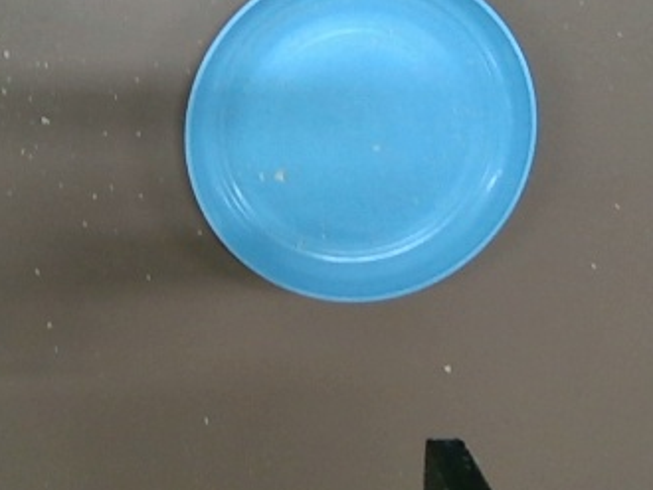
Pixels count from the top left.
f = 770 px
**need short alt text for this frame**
A blue plate on a brown surface scattered with small pale crumbs.

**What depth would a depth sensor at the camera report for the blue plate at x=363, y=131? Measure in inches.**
17.6 inches

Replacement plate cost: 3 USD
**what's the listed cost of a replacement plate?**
3 USD

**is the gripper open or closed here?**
Can't tell, since only a small dark piece shows at the bottom edge and that isn't enough to judge.

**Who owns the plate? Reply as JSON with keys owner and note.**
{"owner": null, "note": "can't tell ownership from the photo"}

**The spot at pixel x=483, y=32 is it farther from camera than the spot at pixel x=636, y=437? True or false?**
False

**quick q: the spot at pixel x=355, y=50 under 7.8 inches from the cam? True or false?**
False

